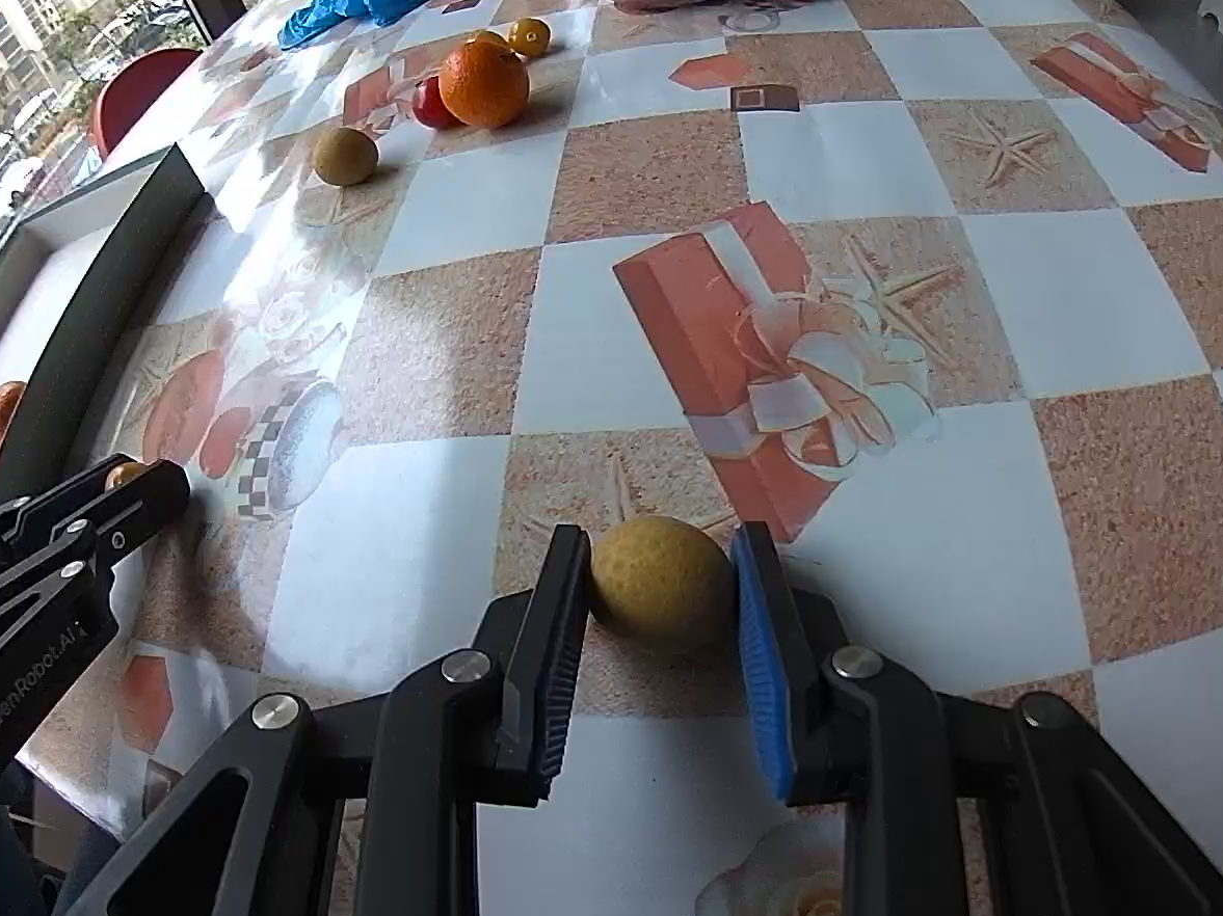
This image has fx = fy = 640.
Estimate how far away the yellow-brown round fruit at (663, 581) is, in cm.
11.1
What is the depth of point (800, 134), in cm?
20.3
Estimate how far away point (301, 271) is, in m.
0.209
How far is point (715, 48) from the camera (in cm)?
24.8
